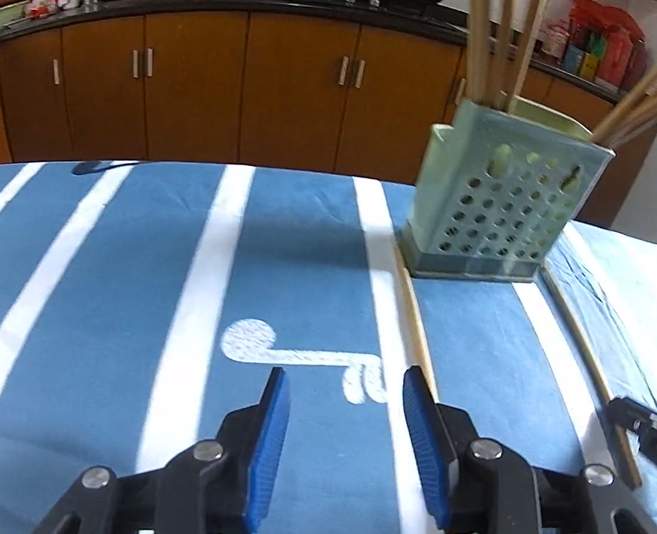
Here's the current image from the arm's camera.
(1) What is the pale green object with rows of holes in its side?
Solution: A plastic utensil holder
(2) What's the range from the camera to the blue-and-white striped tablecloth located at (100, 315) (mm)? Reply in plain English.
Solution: Estimated at 222 mm.
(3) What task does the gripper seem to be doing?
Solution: It seems to be handling wooden sticks, perhaps putting them into or taking them out of a holder.
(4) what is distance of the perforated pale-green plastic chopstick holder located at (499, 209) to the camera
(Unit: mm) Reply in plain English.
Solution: Around 260 mm.
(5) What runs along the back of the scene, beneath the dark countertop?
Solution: A row of brown wooden cabinets with metal handles is there.
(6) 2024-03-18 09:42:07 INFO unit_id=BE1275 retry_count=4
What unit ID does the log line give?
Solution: The log line gives the unit ID BE1275.
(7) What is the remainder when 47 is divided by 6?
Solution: 5
